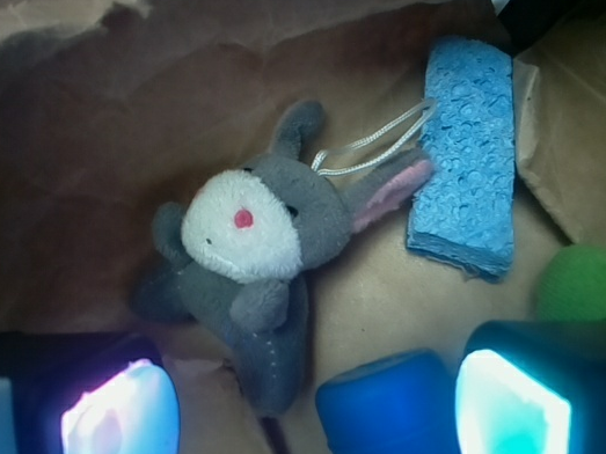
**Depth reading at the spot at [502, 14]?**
0.12 metres

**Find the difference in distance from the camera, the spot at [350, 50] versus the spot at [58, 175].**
0.03 metres

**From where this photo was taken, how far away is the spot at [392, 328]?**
0.11 metres

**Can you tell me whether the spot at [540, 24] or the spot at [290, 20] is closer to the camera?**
The spot at [290, 20]

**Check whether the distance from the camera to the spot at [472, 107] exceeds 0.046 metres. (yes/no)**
Yes

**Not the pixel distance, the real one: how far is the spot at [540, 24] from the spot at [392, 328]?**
0.11 metres

